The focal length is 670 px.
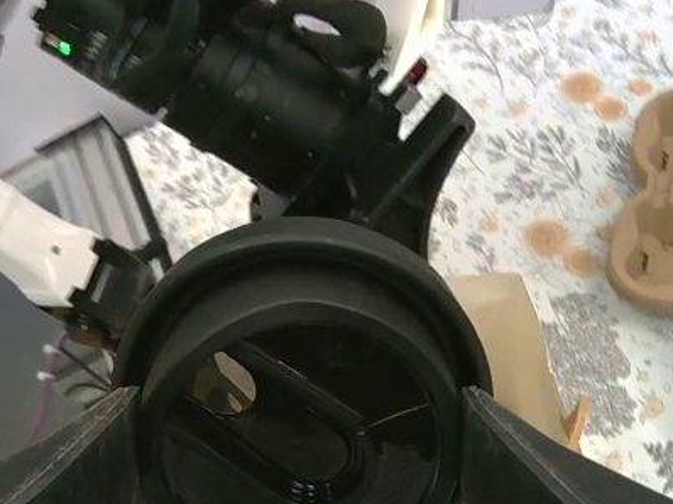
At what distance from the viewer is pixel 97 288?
1.777 feet

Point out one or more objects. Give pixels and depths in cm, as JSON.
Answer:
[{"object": "black lid", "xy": [295, 388], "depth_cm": 13.4}]

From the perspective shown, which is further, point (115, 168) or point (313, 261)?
point (115, 168)

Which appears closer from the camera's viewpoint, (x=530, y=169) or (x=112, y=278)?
(x=112, y=278)

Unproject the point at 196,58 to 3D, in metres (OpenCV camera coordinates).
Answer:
(-0.049, -0.067, 0.238)

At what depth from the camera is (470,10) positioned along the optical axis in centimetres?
25.0

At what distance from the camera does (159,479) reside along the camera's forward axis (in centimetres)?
13.6

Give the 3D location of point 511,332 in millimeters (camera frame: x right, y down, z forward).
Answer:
(93, 43, 354)

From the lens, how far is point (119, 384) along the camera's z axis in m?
0.141

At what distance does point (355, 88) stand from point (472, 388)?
0.490 feet

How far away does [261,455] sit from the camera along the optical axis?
0.141 m

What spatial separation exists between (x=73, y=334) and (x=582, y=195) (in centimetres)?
48.6

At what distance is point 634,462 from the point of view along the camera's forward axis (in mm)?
518

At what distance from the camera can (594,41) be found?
737 mm

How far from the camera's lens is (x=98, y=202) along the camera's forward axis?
2.522 feet

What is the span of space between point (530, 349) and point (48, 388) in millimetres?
516

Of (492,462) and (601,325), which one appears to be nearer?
(492,462)

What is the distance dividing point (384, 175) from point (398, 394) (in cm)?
13.8
